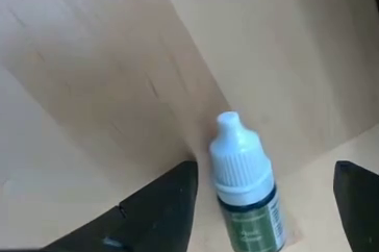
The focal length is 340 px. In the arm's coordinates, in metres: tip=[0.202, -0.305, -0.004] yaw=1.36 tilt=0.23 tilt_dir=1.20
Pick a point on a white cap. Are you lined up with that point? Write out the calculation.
White cap: at (244, 190)
Where the gripper would land: (273, 182)
Error right in the picture ~ -0.012 m
Error up in the picture ~ 0.003 m
Picture right, in the arm's axes = (cos(yaw), sin(yaw)) = (cos(1.36), sin(1.36)) = (0.209, 0.978)
Picture up, in the arm's axes = (-sin(yaw), cos(yaw)) = (-0.978, 0.209)
Move = error right * picture right + error up * picture up = -0.012 * (0.209, 0.978) + 0.003 * (-0.978, 0.209) = (-0.005, -0.011) m
Goal = tip + move = (0.202, -0.305) + (-0.005, -0.011) = (0.197, -0.316) m
Distance to move = sqrt((-0.005)**2 + (-0.011)**2) = 0.012 m
Lined up (within 0.02 m)? 0.012 < 0.02, so yes
